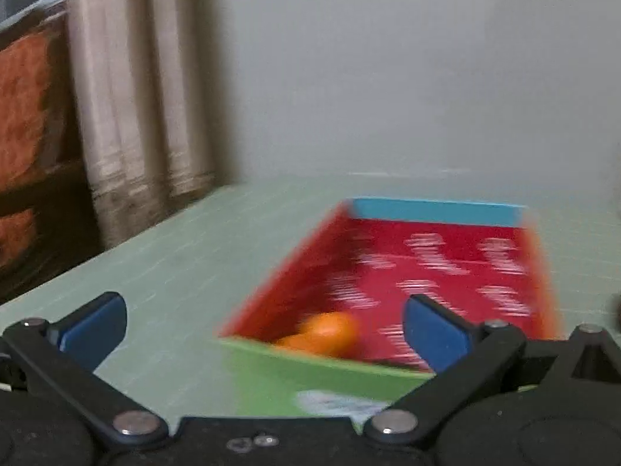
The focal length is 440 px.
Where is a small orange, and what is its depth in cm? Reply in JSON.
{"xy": [335, 332], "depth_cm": 25.3}
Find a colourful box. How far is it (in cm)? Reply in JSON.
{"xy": [475, 257], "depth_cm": 36.4}
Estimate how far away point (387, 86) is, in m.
0.596
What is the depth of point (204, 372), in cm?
26.8
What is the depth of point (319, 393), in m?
0.189
